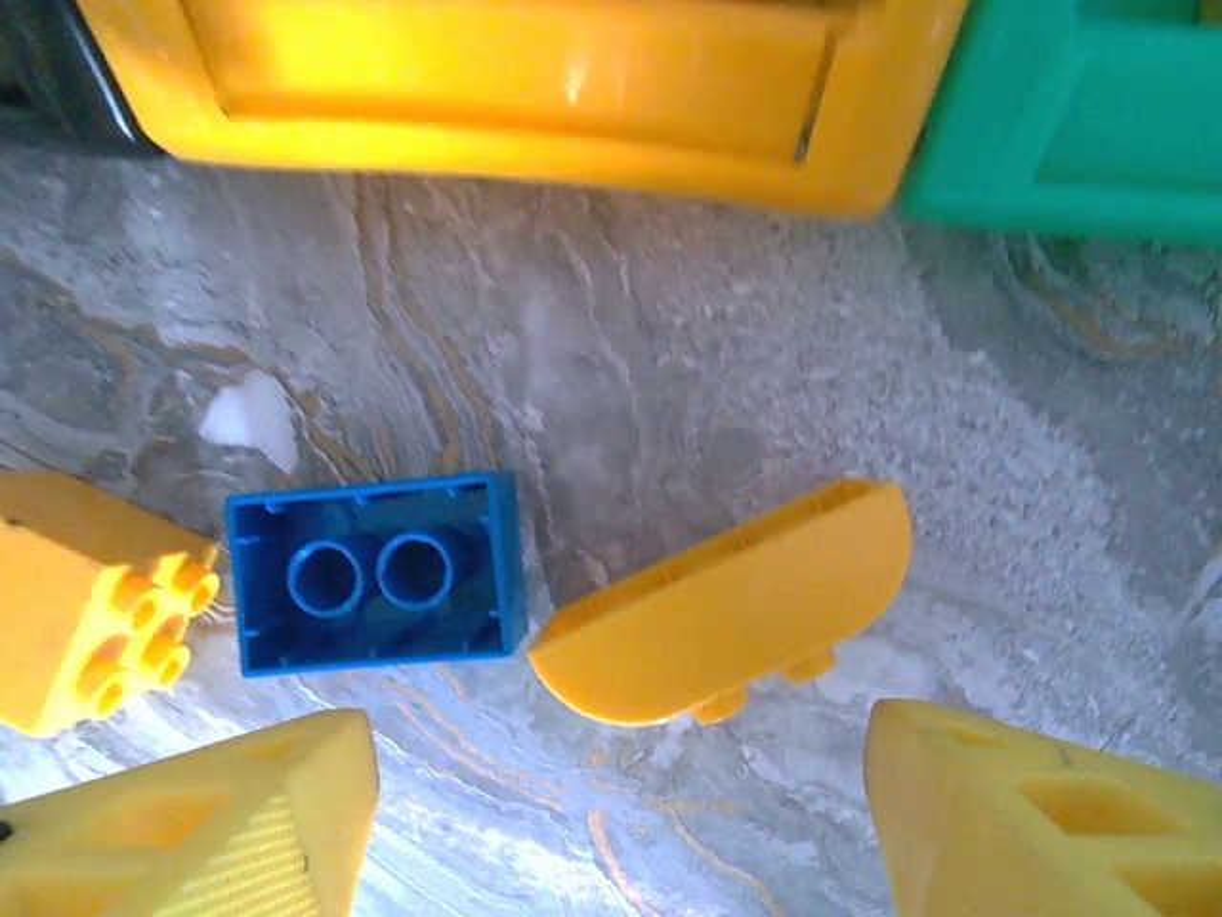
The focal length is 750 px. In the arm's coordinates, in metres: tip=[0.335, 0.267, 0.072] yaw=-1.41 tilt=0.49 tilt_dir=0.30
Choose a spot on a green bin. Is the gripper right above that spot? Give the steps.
Green bin: at (1077, 115)
Where the gripper would land: (632, 693)
Error right in the image ≈ 0.064 m
Error up in the image ≈ 0.081 m
Image right, in the arm's axes = (cos(yaw), sin(yaw)) = (cos(-1.41), sin(-1.41)) = (0.160, -0.987)
Image up, in the arm's axes = (-sin(yaw), cos(yaw)) = (0.987, 0.160)
Move = error right * image right + error up * image up = 0.064 * (0.160, -0.987) + 0.081 * (0.987, 0.160) = (0.090, -0.050) m
New position = tip + move = (0.335, 0.267) + (0.090, -0.050) = (0.425, 0.217) m
Length of the move = sqrt(0.090^2 + (-0.050)^2) = 0.103 m
Lined up (within 0.02 m)? 0.103 >= 0.02, so no
